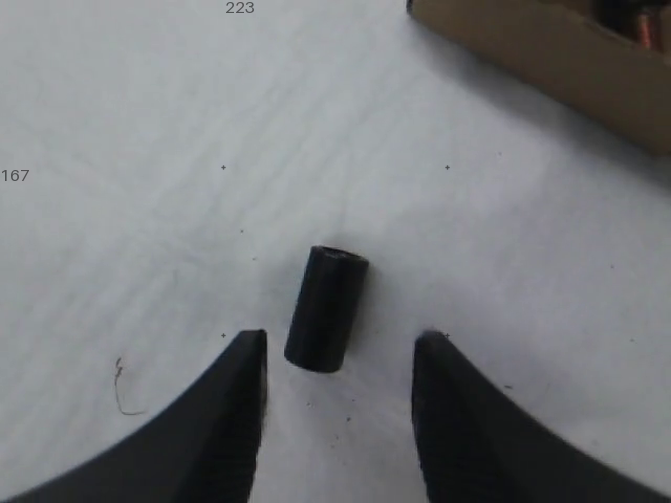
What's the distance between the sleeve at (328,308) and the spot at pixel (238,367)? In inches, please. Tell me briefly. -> That's roughly 2.1 inches.
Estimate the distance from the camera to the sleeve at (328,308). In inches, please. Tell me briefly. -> I'd estimate 5.8 inches.
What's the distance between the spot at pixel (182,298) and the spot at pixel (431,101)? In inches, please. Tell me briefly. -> Around 4.1 inches.
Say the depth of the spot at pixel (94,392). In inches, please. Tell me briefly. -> It's roughly 6.8 inches from the lens.
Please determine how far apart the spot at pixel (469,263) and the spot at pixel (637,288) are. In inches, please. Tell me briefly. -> Around 2.1 inches, point to point.
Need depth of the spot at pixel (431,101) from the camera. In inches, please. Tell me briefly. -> Around 6.4 inches.
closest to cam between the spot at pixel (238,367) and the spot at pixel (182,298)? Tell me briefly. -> I'd say the spot at pixel (238,367).
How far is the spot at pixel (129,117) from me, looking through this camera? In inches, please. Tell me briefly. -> Maybe 6.6 inches.
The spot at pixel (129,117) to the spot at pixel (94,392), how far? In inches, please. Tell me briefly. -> Just about 3.6 inches.
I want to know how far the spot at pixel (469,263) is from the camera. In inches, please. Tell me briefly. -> The depth is 6.5 inches.
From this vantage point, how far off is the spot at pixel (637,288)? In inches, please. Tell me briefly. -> Close to 6.5 inches.
